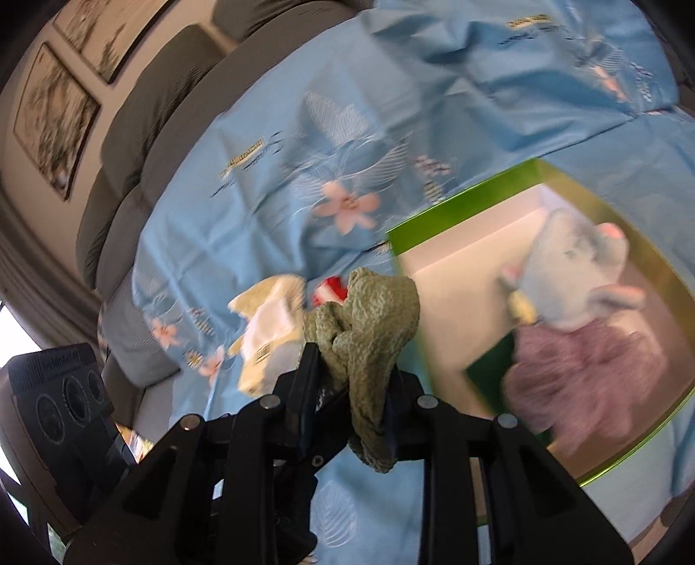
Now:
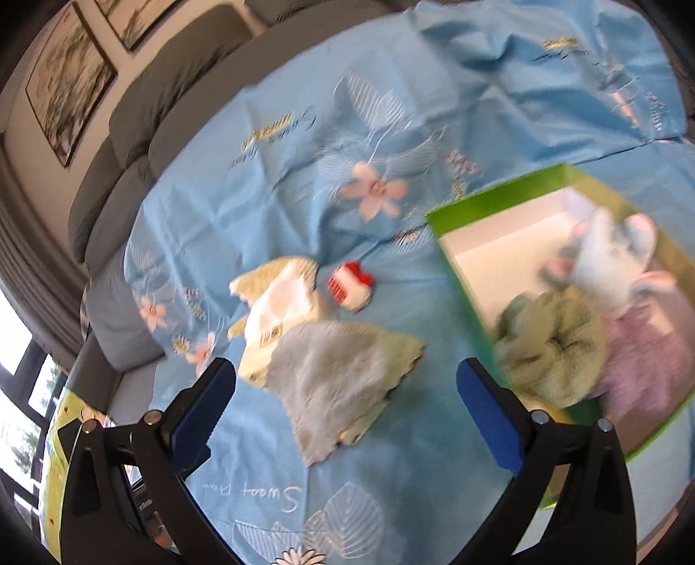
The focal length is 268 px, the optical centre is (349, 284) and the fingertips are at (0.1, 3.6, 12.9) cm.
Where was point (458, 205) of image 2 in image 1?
[419, 218]
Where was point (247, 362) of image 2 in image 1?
[245, 377]
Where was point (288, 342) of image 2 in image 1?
[276, 360]
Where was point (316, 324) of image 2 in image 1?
[297, 344]
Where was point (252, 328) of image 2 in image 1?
[247, 347]
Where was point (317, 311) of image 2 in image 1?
[300, 330]
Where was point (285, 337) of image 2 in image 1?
[273, 355]
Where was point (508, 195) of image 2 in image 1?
[476, 200]
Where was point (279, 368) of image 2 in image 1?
[271, 383]
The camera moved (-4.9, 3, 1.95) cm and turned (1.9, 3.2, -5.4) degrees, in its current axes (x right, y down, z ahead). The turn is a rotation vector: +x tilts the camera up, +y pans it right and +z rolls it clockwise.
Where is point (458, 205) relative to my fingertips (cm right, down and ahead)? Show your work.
Same point in image 1: (419, 218)
Lens distortion: too large to triangulate
Depth ≈ 25.4 cm
Right of the camera ≈ 11.4 cm
Down from the camera ≈ -8.3 cm
From the fingertips = (right, down, depth) - fingertips = (11.4, -8.3, 25.4) - (0.1, 3.6, 12.9) = (11.3, -11.9, 12.5) cm
Would the fingertips close on that exact spot? no
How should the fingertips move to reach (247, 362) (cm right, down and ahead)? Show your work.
Same point in image 1: (245, 377)
Lens distortion: too large to triangulate
Depth ≈ 30.1 cm
Right of the camera ≈ -12.5 cm
Down from the camera ≈ 9.5 cm
From the fingertips = (right, down, depth) - fingertips = (-12.5, 9.5, 30.1) - (0.1, 3.6, 12.9) = (-12.6, 5.9, 17.2) cm
Would the fingertips close on that exact spot? no
